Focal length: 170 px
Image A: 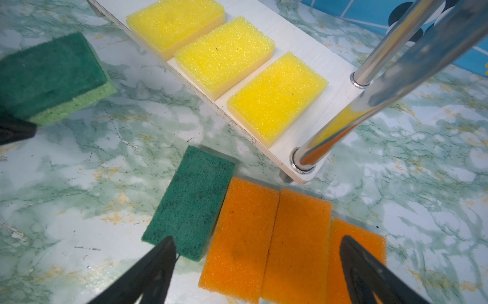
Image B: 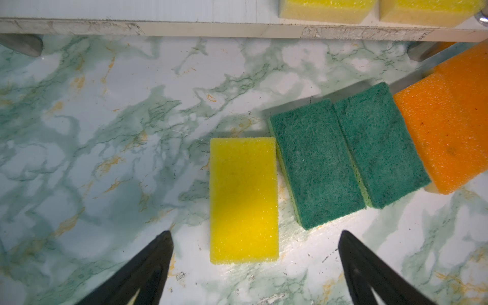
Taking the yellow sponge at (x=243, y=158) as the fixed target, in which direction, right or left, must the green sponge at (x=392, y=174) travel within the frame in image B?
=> Left.
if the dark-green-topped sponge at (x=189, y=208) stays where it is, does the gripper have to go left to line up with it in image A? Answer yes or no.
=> Yes.
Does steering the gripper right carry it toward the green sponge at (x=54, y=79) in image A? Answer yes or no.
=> No.
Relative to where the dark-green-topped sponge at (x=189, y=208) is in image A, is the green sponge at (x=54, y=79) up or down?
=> Up.
